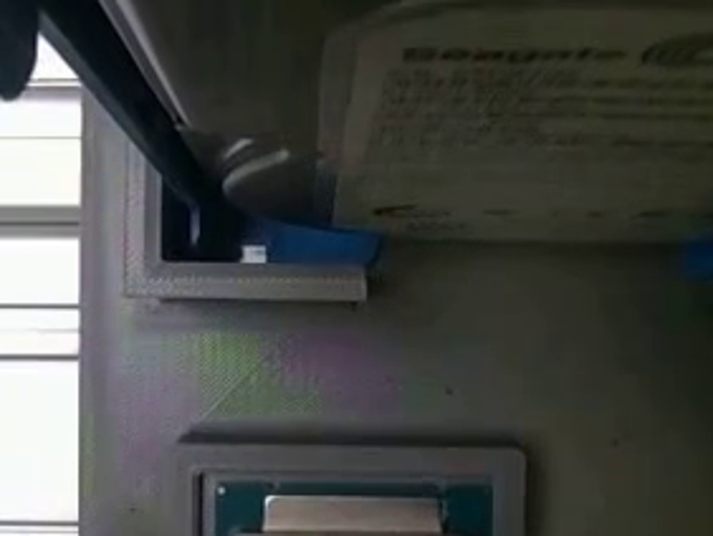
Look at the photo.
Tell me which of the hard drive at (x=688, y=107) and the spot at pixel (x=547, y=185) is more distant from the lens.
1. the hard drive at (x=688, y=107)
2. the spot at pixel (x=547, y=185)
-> 2. the spot at pixel (x=547, y=185)
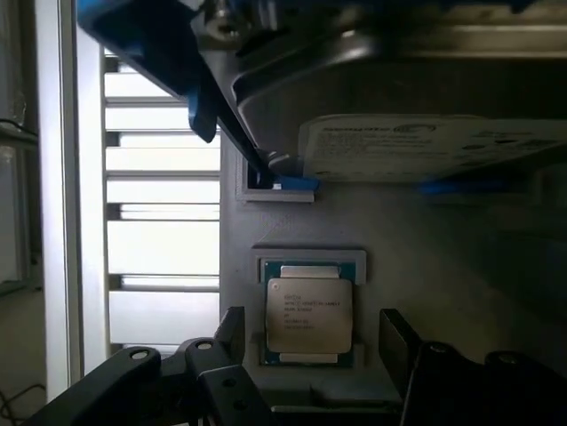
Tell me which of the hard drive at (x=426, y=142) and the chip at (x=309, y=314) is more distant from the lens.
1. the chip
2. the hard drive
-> 1. the chip
